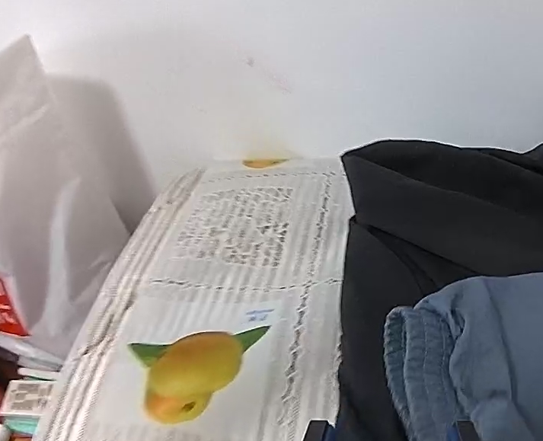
Q: Estimate the camera's range to the newspaper-print cloth at (215, 260).
A: approximately 32.0 centimeters
Q: Relative to the camera, is the ribbed cuff at (421, 366) farther off than the white plastic bag at (10, 199)?
A: no
Q: Depth reading at point (5, 141)?
A: approximately 35.3 centimeters
Q: Compare the depth of point (95, 103) and point (359, 308). Which is farther?
A: point (95, 103)
Q: Could you check if point (447, 34) is closer to the camera than 73 centimeters?
A: yes
Q: which is deeper point (59, 355) or point (464, 267)
A: point (59, 355)
Q: Less than 54 centimeters from the camera: is that where point (194, 315) is?
A: yes
